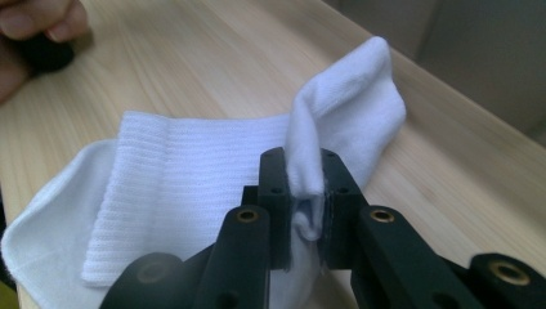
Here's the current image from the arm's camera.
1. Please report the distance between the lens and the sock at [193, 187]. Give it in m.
0.103 m.
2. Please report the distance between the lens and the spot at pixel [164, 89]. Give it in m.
0.157 m.
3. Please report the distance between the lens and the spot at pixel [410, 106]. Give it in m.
0.132 m.
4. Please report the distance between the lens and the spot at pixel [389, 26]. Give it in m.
0.143 m.
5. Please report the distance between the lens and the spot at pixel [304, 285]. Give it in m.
0.081 m.
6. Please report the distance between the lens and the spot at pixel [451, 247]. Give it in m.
0.100 m.
